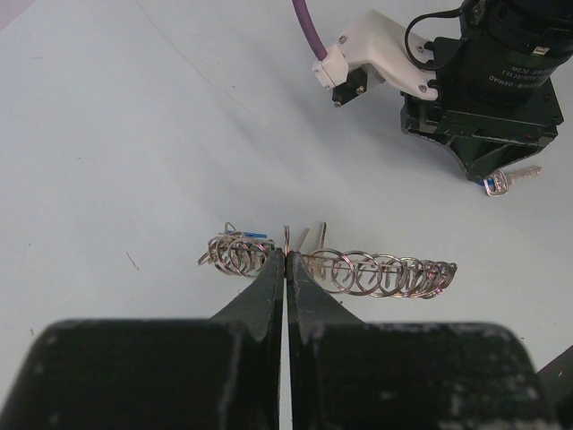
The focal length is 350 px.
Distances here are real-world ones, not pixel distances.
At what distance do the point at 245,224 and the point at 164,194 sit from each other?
0.10 m

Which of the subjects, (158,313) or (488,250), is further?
(158,313)

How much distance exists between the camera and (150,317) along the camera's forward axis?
354 millimetres

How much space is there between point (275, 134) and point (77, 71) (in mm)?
272

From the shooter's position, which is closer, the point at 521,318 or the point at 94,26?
the point at 521,318

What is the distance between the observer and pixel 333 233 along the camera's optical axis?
33.7 centimetres

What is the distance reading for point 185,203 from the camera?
14.62 inches

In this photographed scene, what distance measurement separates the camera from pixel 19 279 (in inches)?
15.25

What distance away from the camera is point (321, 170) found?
35.2 cm

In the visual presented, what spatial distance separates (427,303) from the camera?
31.0 centimetres

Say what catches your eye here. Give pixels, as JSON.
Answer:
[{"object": "blue tag", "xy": [252, 235]}, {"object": "keyring", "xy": [376, 273]}]

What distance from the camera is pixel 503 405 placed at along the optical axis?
0.098 ft

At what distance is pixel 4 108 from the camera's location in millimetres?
436

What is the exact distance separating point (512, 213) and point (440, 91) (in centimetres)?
16.0

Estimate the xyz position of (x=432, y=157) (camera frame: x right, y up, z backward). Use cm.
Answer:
(13.7, 5.8, -33.3)

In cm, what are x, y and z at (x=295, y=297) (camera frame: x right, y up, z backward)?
(0.2, -2.2, -9.5)

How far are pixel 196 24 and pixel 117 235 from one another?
0.863ft

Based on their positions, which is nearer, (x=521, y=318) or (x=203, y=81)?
(x=521, y=318)
